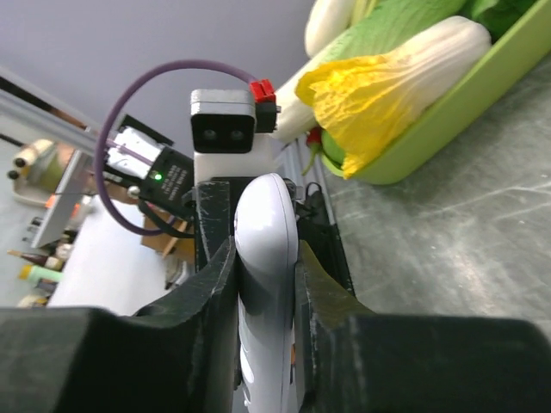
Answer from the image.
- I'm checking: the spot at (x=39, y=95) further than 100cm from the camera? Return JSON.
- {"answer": false}
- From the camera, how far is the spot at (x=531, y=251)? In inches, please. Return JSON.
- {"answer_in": 12}
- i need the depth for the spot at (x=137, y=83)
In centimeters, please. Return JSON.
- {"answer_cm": 24}
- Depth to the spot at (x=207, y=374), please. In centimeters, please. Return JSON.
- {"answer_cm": 6}
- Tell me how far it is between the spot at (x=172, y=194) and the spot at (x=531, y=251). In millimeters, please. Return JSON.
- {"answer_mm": 327}
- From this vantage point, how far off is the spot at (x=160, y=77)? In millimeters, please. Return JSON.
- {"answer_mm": 612}
